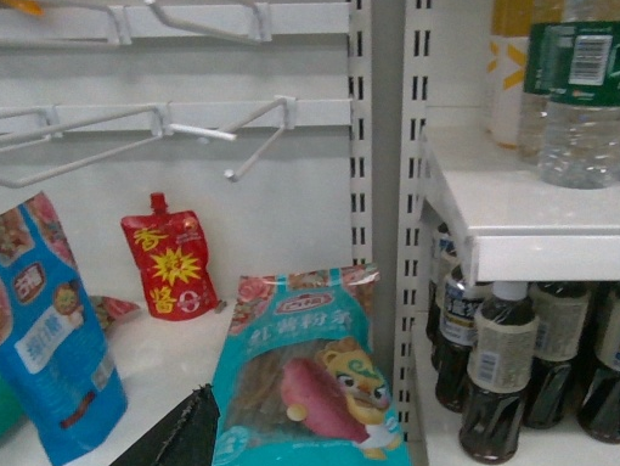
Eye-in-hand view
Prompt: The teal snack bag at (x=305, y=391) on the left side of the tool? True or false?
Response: True.

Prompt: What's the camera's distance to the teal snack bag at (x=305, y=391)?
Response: 48.0 cm.

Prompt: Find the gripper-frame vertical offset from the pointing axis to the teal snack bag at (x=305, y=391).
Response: Down by 25.2 cm.

